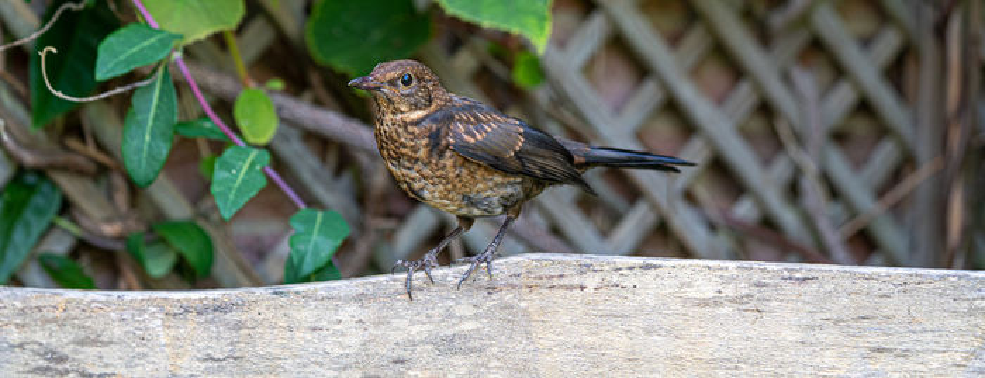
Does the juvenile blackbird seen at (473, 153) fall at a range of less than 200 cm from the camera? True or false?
True
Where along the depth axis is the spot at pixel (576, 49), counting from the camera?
127.7 cm
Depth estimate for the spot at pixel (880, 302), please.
75.5 cm
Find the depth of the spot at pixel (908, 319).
75.6 cm
